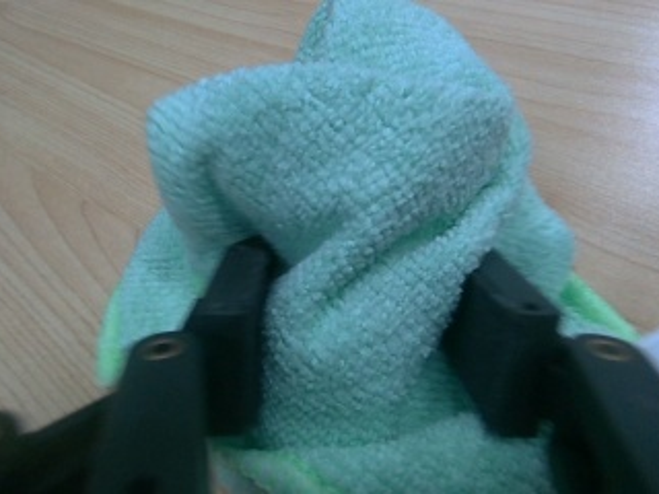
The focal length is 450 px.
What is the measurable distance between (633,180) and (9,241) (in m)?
0.201

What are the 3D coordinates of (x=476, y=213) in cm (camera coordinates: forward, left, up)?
(8.3, -2.7, 0.6)

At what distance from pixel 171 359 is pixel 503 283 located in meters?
0.054

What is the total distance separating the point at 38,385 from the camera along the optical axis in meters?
0.120

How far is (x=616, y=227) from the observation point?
12.7 cm

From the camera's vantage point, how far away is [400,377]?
7.9 cm

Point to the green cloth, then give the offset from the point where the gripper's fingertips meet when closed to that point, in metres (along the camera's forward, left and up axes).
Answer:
(347, 206), offset (-0.036, 0.003, 0.013)

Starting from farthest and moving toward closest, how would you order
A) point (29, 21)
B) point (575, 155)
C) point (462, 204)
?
point (29, 21) → point (575, 155) → point (462, 204)

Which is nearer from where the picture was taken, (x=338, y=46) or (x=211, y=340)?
(x=211, y=340)

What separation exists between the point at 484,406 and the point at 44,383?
113 millimetres

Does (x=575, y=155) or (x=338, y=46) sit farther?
(x=575, y=155)

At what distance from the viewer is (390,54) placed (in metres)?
0.089

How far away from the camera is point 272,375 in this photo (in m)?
0.078

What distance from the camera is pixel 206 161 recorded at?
82 mm

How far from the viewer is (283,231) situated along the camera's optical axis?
8.4cm

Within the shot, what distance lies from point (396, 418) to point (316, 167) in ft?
0.153

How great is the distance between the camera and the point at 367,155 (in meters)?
0.077

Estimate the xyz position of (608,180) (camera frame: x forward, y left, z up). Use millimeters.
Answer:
(136, -84, 20)
